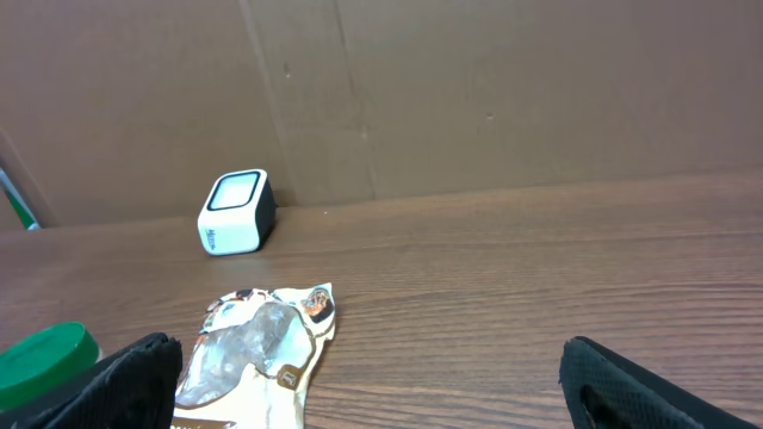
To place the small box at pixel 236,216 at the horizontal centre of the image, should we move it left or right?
right
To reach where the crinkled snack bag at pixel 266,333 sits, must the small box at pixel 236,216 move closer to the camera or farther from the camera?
closer
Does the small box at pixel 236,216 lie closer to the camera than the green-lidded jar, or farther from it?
farther
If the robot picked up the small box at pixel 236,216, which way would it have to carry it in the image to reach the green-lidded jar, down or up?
down
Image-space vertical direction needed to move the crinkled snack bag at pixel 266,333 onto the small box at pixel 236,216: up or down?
up
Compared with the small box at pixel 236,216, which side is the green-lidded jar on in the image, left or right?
left
